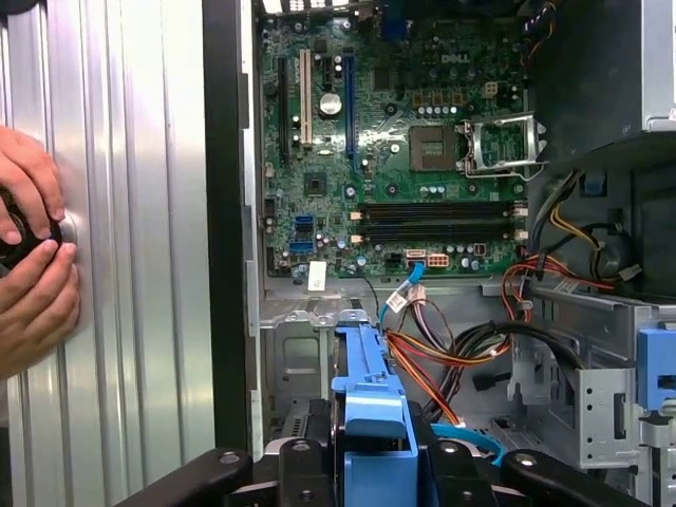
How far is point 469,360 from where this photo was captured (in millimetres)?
338

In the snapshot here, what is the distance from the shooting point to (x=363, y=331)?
0.227 metres

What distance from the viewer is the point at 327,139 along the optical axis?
386mm

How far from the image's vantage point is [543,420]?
36.4 cm

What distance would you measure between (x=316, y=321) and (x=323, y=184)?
172 mm

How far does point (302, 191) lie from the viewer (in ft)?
1.275

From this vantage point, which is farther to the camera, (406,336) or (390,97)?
(390,97)

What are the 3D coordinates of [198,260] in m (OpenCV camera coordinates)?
(-0.138, 0.001, 0.412)

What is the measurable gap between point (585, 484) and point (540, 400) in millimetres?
287

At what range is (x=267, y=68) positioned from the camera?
38.5cm

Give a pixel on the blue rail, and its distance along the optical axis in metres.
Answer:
[371, 396], 0.127 metres

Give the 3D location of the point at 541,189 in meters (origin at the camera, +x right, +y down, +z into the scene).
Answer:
(0.195, -0.067, 0.397)

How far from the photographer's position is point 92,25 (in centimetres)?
40.4

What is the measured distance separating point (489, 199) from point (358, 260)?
0.443 ft

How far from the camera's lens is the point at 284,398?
1.338 feet

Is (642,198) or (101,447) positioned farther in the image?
(101,447)

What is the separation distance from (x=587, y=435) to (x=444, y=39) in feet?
1.124

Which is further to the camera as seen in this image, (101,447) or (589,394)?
(101,447)
